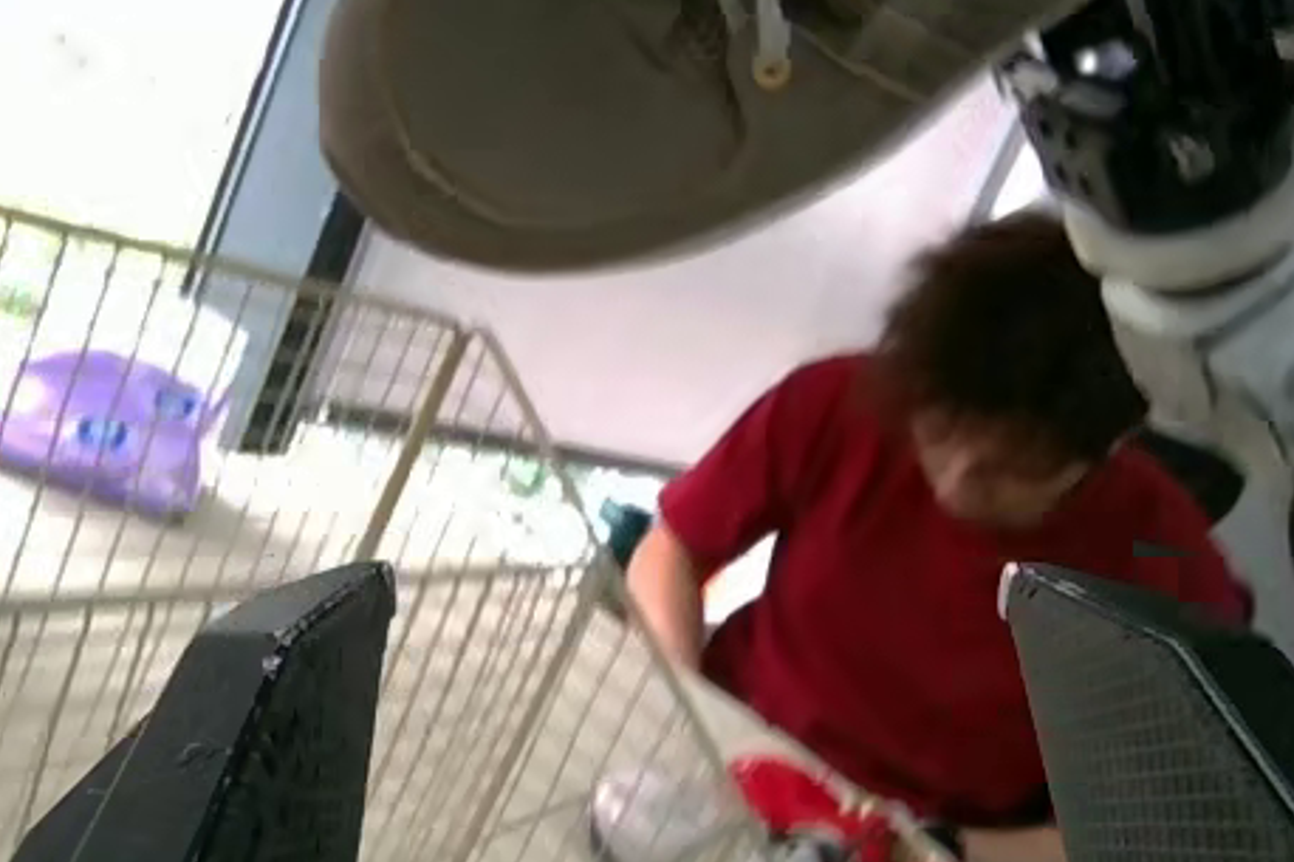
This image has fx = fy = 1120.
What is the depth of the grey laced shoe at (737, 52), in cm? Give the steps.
True span ~ 14.2 cm
Edge pixels: (326, 52), (1004, 52)
Span in the image = 1004 - 326 = 678 px
Depth = focal length * true span / span in the image = 1120 * 14.2 / 678 = 23.5 cm
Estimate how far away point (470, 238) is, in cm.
23.1
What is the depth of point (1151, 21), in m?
0.247
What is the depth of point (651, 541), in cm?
110.5
